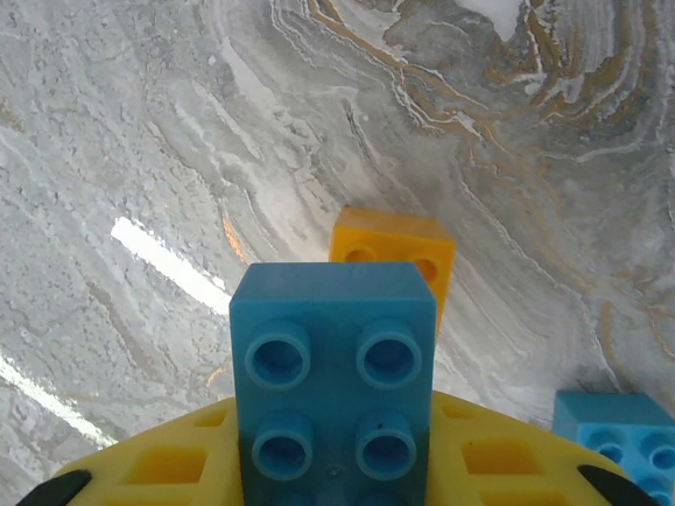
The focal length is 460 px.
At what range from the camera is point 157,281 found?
0.541ft

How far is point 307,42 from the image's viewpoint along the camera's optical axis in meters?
0.142

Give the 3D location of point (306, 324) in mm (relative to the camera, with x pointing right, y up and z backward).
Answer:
(-5, -12, -73)

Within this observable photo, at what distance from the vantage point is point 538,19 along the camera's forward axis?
0.136 m

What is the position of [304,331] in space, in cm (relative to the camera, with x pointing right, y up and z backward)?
(-0.5, -1.3, -7.3)

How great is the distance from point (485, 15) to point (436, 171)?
0.049 m

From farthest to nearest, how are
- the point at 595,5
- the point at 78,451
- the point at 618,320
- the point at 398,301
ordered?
1. the point at 78,451
2. the point at 618,320
3. the point at 595,5
4. the point at 398,301

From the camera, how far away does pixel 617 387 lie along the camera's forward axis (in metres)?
0.162

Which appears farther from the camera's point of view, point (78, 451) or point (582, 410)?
point (78, 451)

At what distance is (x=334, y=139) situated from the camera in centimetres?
14.9

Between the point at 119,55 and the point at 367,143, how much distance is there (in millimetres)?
87

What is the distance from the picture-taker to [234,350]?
0.074m

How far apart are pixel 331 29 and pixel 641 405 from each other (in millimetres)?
161

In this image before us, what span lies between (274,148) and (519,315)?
101 mm

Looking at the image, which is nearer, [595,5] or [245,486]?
[245,486]

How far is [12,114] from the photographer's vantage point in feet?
0.506

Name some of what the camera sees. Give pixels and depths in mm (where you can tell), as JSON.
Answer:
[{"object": "orange brick", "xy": [393, 257]}, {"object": "blue lego brick", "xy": [334, 373], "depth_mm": 75}]

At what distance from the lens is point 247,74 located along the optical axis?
14.6cm
